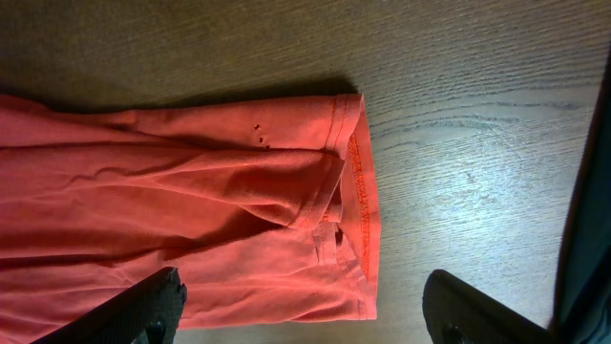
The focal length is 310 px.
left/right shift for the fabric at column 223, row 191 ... Left: 5 centimetres.
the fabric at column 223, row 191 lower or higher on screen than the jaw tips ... Higher.
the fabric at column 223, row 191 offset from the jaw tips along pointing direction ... 11 centimetres.
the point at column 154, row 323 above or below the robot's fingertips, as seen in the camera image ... Below.
